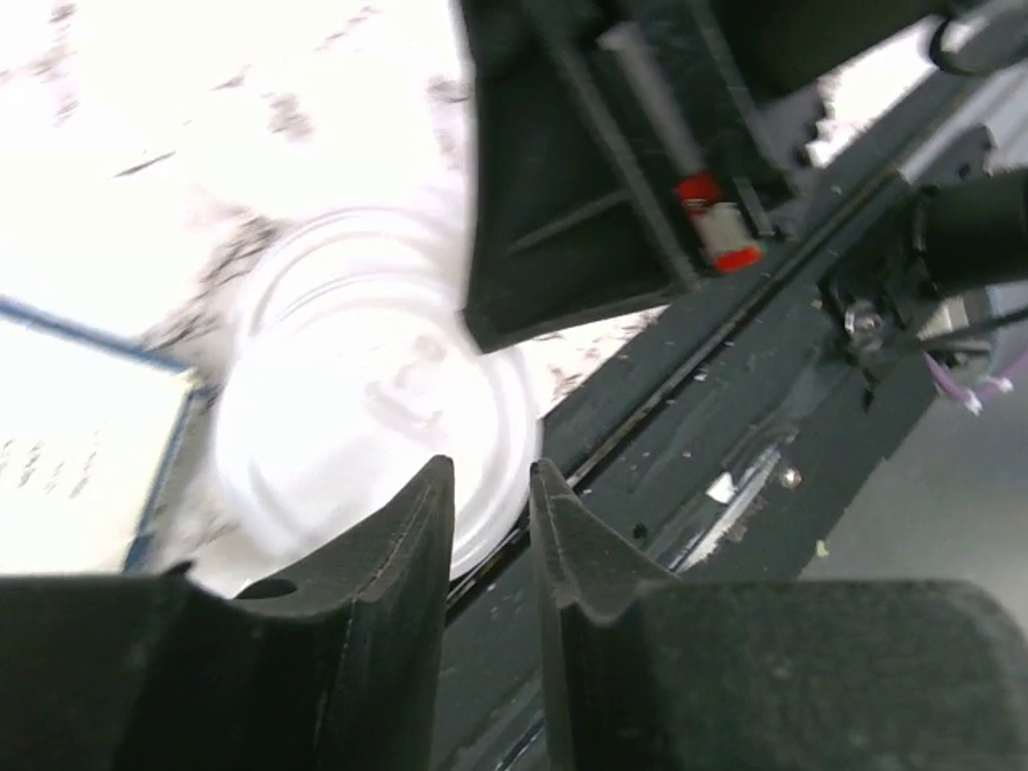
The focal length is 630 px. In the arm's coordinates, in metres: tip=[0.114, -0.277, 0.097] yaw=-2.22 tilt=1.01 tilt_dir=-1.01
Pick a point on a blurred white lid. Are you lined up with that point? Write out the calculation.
Blurred white lid: at (362, 418)
Spot straight below the gripper: (395, 456)
Error right in the picture ≈ -0.010 m
Error up in the picture ≈ 0.013 m
Picture right, in the arm's axes = (cos(yaw), sin(yaw)) = (cos(-2.22), sin(-2.22)) = (-0.605, -0.797)
Picture up, in the arm's axes = (-sin(yaw), cos(yaw)) = (0.797, -0.605)
Move = error right × picture right + error up × picture up = -0.010 × (-0.605, -0.797) + 0.013 × (0.797, -0.605) = (0.016, 0.000) m
Target = tip + move = (0.114, -0.277) + (0.016, 0.000) = (0.130, -0.277) m
Distance to move = √(0.016² + 0.000²) = 0.016 m
Lined up (within 0.02 m)? 0.016 < 0.02, so yes
